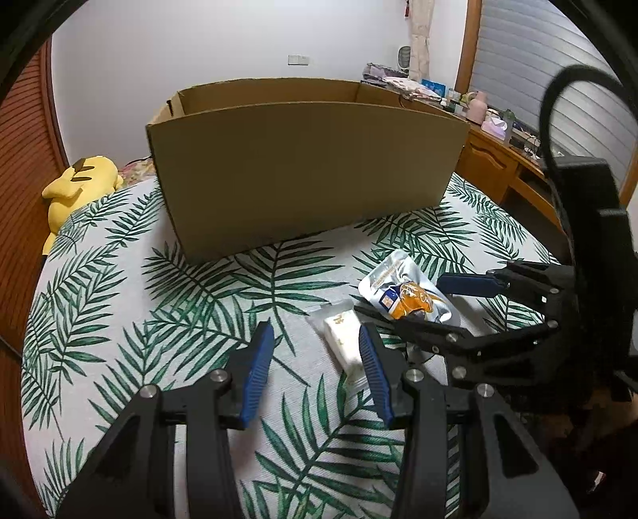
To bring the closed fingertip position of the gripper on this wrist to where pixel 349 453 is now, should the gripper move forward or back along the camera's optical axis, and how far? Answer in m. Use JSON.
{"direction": "back", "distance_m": 0.023}

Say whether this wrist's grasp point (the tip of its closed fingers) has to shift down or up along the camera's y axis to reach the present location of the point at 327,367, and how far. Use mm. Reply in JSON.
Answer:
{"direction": "down", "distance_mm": 30}

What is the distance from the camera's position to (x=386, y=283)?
174 mm

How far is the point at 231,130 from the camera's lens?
125mm

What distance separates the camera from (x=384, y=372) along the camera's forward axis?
3.25 inches

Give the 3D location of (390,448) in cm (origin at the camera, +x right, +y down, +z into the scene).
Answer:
(4.3, 10.8, 10.9)

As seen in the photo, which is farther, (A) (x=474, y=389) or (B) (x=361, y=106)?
(B) (x=361, y=106)

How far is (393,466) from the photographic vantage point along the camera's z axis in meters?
0.101

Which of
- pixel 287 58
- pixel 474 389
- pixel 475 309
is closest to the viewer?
pixel 474 389

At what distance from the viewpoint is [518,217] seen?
120.9 cm

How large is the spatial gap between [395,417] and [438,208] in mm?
290

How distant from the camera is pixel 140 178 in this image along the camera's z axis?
79.7 centimetres

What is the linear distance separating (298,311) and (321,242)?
0.076 meters

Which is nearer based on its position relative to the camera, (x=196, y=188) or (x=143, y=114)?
(x=196, y=188)

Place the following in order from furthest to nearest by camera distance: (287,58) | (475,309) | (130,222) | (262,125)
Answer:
(287,58), (130,222), (475,309), (262,125)

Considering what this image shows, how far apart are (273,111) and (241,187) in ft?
0.188

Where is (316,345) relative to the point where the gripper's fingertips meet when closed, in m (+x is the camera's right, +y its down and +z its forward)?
(0.000, 0.018, 0.025)

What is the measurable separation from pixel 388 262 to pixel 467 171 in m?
1.429

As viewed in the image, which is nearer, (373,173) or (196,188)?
(196,188)

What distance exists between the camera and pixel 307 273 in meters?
0.197

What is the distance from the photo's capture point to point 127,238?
20.6 centimetres

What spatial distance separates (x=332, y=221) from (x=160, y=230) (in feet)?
0.587

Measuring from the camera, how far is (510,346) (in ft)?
0.305

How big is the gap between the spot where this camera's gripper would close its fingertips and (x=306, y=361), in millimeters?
32

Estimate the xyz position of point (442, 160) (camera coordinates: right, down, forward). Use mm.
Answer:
(139, -116, 230)

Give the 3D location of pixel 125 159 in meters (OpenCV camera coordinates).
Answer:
(-1.499, -0.824, 1.343)

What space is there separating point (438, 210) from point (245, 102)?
0.314 metres
